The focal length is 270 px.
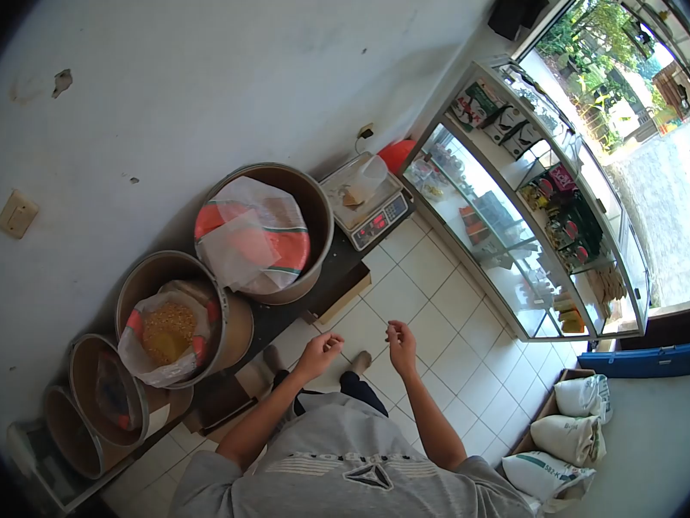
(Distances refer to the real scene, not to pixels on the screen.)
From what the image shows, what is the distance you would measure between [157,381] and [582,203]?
1.638 meters

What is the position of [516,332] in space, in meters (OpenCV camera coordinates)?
(1.191, 0.518, 1.523)

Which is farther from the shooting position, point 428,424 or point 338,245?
point 338,245

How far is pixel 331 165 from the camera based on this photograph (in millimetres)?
1106

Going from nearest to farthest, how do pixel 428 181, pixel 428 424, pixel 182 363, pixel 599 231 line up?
1. pixel 428 424
2. pixel 182 363
3. pixel 599 231
4. pixel 428 181

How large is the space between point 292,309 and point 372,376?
57.5cm

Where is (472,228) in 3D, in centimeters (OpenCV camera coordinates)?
(77.5, -18.7, 148.8)

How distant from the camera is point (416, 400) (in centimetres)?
50.4

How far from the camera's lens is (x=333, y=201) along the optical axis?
1.077 metres

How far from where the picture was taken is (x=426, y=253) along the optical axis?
167.0 cm

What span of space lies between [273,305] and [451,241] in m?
1.114

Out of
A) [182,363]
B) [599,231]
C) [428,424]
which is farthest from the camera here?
[599,231]

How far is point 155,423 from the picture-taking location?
0.549 m

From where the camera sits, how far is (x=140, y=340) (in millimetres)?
590

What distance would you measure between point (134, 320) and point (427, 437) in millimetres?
806

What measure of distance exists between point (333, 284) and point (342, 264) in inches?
4.03

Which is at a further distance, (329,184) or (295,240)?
(329,184)

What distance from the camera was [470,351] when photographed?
1.505 metres

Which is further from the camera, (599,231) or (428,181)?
(428,181)

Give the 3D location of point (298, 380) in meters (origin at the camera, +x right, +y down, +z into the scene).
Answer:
(-0.091, 0.232, 0.467)

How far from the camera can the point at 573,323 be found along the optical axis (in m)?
1.133

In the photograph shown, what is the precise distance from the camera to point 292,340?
1.274 m

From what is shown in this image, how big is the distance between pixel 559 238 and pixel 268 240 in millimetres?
1182
